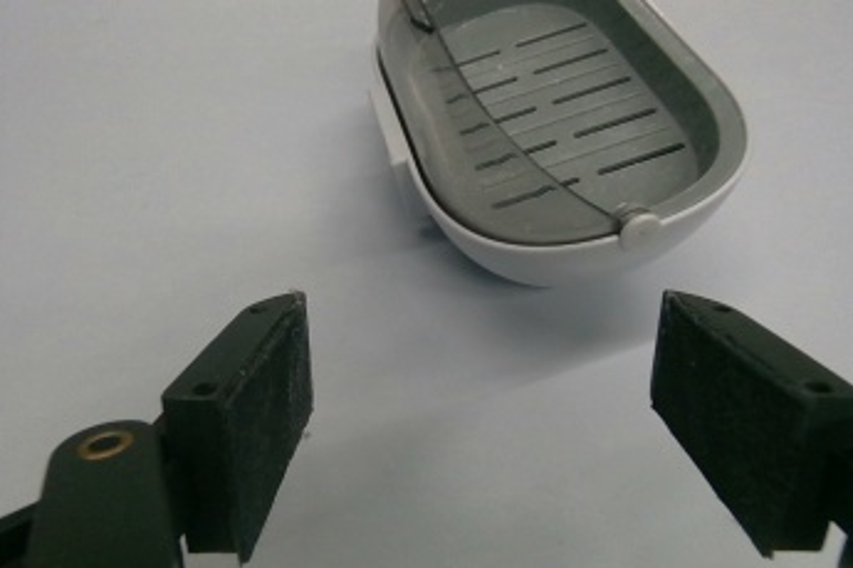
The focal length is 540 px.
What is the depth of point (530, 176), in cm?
15.3
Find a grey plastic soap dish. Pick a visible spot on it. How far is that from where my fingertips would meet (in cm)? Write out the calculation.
Where the fingertips would meet: pixel (476, 327), depth ≈ 11.2 cm
Grey plastic soap dish: pixel (560, 117), depth ≈ 16.3 cm
Ahead = object depth − fingertip depth = 16.3 − 11.2 = 5.1 cm
Right of the fingertips ≈ 3.1 cm
Down from the fingertips ≈ -6.1 cm
Straight-line distance = √(ahead² + right² + down²) = √(5.1² + 3.1² + (-6.1)²) = 8.5 cm
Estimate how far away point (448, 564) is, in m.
0.118
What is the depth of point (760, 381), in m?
0.071
